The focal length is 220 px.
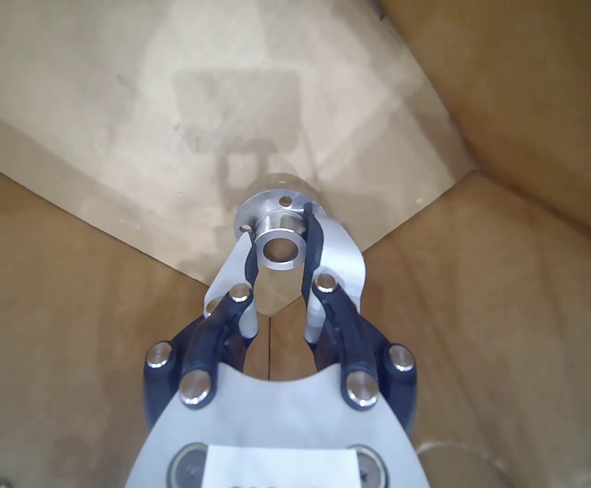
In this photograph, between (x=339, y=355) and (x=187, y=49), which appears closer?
(x=339, y=355)

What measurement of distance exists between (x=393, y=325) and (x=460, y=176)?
0.112 m

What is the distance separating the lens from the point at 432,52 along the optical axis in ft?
0.290

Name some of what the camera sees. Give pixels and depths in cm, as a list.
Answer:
- box [485, 115]: 9.3 cm
- small metal hub [272, 215]: 13.0 cm

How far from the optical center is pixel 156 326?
15.2 cm

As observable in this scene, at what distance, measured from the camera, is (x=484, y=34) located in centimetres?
5.9

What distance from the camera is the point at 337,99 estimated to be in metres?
0.118

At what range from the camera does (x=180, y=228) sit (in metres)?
0.167

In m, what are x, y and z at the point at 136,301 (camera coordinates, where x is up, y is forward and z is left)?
(-0.048, 0.154, 0.106)

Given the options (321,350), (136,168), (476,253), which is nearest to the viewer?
(321,350)

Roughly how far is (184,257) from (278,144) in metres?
0.120

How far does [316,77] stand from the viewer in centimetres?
11.2

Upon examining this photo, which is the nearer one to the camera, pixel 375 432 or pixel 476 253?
pixel 375 432

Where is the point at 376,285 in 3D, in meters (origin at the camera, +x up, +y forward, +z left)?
(-0.037, 0.157, -0.066)

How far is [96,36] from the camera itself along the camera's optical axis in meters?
0.098

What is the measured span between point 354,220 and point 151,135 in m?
0.144

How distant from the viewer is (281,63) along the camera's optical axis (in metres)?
0.109

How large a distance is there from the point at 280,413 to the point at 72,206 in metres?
0.194
